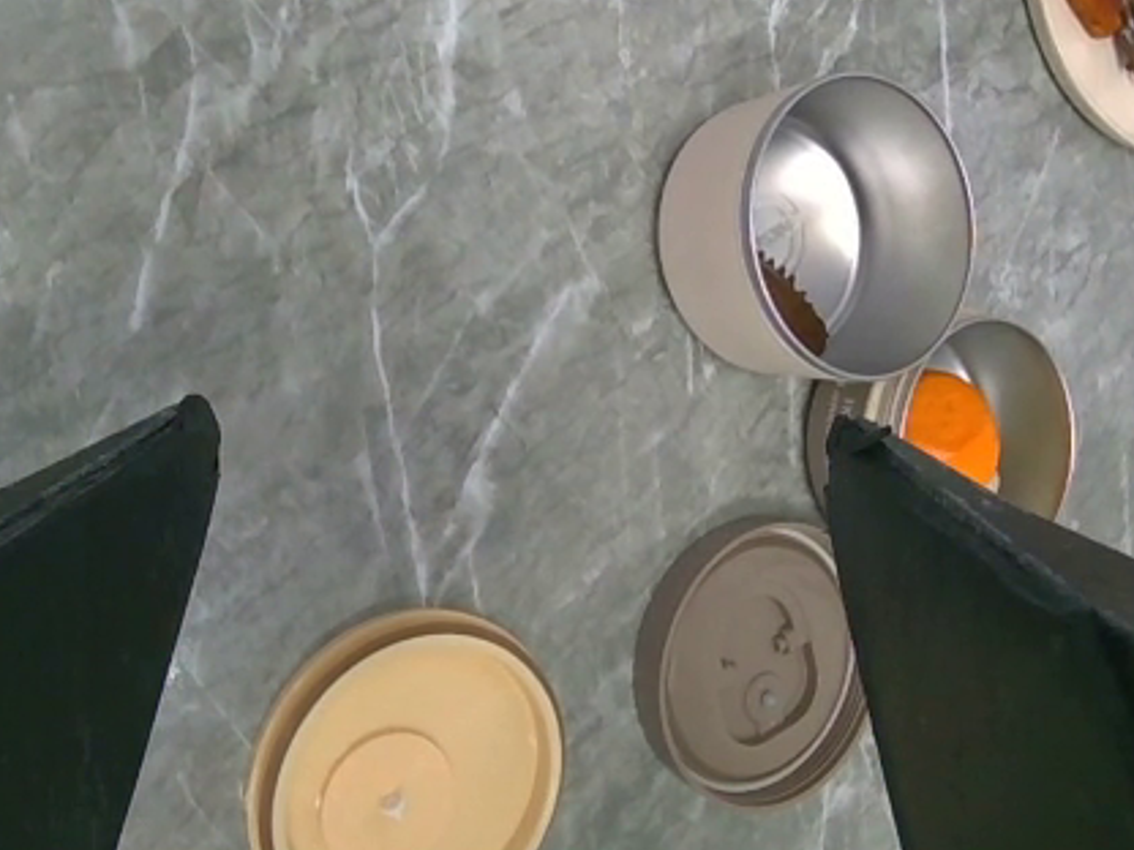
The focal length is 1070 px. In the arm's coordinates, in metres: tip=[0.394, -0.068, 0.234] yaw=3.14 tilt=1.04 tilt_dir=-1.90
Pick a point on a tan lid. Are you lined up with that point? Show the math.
Tan lid: at (410, 753)
Where the gripper would land if it went straight down: (216, 403)
Error right in the picture ≈ 0.067 m
Error up in the picture ≈ -0.119 m
Picture right, in the arm's axes = (cos(yaw), sin(yaw)) = (cos(3.14), sin(3.14)) = (-1.000, 0.002)
Picture up, in the arm's axes = (-sin(yaw), cos(yaw)) = (-0.002, -1.000)
Move = error right × picture right + error up × picture up = 0.067 × (-1.000, 0.002) + (-0.119) × (-0.002, -1.000) = (-0.067, 0.119) m
Target = tip + move = (0.394, -0.068) + (-0.067, 0.119) = (0.327, 0.051) m
Distance to move = √((-0.067)² + 0.119²) = 0.137 m
Lined up (within 0.02 m)? 0.137 ≥ 0.02, so no
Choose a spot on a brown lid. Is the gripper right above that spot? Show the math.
Brown lid: at (748, 685)
Where the gripper would land if it went straight down: (216, 403)
Error right in the picture ≈ 0.216 m
Error up in the picture ≈ -0.116 m
Picture right, in the arm's axes = (cos(yaw), sin(yaw)) = (cos(3.14), sin(3.14)) = (-1.000, 0.002)
Picture up, in the arm's axes = (-sin(yaw), cos(yaw)) = (-0.002, -1.000)
Move = error right × picture right + error up × picture up = 0.216 × (-1.000, 0.002) + (-0.116) × (-0.002, -1.000) = (-0.216, 0.116) m
Target = tip + move = (0.394, -0.068) + (-0.216, 0.116) = (0.178, 0.048) m
Distance to move = √((-0.216)² + 0.116²) = 0.245 m
Lined up (within 0.02 m)? 0.245 ≥ 0.02, so no
